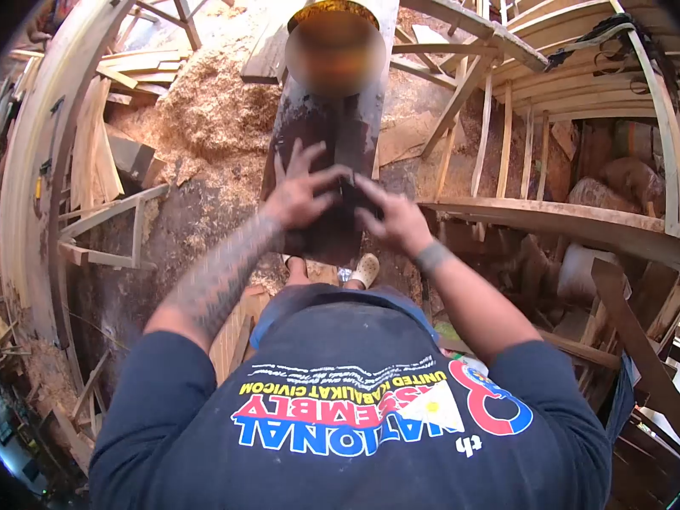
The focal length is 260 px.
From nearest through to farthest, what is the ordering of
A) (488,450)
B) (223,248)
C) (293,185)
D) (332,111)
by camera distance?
(488,450)
(223,248)
(293,185)
(332,111)

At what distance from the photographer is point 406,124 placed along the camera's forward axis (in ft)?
4.806

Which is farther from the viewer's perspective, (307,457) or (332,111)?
(332,111)

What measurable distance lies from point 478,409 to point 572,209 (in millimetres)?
737

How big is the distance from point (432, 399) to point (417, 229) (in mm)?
320

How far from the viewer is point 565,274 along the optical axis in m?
1.678

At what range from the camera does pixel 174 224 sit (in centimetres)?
147.7

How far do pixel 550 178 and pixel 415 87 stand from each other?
1.621 metres

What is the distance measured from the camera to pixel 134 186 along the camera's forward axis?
120.2 centimetres

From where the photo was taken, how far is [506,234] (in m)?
1.498

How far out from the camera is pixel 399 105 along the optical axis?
1452mm

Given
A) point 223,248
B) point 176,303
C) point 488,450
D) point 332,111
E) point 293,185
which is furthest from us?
point 332,111

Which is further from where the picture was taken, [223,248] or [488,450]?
[223,248]

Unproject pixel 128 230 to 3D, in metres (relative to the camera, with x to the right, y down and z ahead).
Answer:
(-1.504, -0.186, 1.409)

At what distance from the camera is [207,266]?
357 millimetres

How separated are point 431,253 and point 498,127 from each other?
1.855 metres

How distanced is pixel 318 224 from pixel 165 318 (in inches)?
13.11

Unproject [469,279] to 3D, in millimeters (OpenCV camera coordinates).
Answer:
(208, 38, 387)

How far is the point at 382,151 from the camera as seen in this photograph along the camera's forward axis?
1.455 metres

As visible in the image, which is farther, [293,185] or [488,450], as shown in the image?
[293,185]

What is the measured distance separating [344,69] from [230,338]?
975 millimetres

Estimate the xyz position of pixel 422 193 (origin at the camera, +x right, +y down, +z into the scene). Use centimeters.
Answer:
(49.7, -37.5, 150.2)

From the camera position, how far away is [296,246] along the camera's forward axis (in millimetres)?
538
